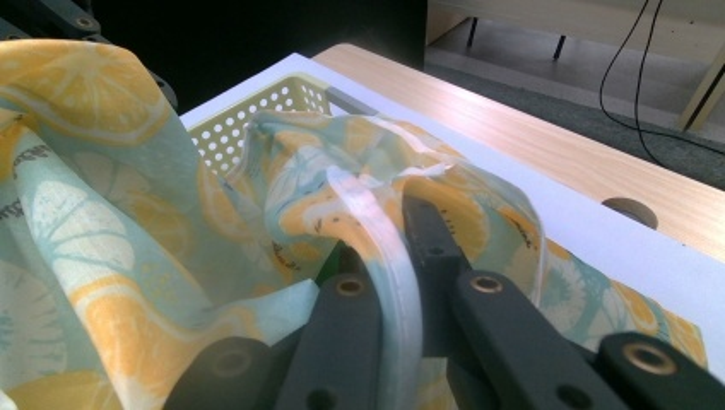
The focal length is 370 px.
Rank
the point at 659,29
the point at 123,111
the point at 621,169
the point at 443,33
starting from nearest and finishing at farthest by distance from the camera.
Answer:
1. the point at 123,111
2. the point at 621,169
3. the point at 659,29
4. the point at 443,33

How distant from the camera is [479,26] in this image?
2126mm

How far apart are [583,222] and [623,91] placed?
1.58 m

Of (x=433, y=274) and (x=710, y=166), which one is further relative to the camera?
(x=710, y=166)

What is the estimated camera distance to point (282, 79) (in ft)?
1.42

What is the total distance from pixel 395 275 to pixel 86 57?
4.28 inches

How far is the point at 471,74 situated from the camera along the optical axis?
1843 mm

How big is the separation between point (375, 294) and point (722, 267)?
0.36 metres

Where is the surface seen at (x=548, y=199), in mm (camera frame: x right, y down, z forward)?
(182, -5, 362)

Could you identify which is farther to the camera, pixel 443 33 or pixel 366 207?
pixel 443 33

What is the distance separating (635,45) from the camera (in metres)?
1.27

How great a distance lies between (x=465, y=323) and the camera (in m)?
0.07

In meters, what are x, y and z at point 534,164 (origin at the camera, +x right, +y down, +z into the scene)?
(0.196, -0.045, 0.422)

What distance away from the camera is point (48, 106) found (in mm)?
107

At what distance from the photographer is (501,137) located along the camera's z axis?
1.510ft

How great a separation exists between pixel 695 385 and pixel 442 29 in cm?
234.0

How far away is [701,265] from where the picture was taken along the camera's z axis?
29.4cm

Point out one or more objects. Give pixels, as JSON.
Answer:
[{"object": "cloth", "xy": [103, 212]}]
